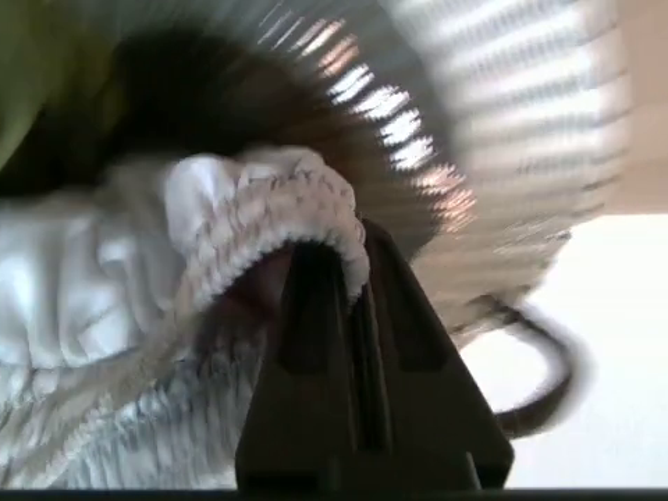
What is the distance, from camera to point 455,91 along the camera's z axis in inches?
19.41

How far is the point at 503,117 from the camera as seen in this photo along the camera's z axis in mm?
475

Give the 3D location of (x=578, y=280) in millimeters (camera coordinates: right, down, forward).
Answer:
(408, 50, 778)

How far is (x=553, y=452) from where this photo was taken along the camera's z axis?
674mm

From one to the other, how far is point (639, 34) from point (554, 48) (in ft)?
0.737

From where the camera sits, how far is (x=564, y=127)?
43.4 centimetres

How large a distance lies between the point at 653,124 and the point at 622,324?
0.295m

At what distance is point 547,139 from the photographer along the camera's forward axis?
44.8 cm

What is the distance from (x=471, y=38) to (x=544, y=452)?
1.911 ft

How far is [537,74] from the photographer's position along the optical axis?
1.440ft

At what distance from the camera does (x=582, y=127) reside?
41.9 cm

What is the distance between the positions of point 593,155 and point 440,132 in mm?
157

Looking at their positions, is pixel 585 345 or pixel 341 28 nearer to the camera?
pixel 341 28

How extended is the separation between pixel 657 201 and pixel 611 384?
1.016 feet

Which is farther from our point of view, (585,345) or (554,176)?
(585,345)

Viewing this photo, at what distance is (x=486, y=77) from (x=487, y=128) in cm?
5.2

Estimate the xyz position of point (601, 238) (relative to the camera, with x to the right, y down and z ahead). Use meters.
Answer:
(0.448, -0.019, 0.780)

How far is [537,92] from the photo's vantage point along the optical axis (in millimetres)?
445

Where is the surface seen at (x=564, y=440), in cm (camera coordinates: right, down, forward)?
(33.5, 27.7, 67.5)

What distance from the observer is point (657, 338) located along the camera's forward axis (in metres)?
0.659
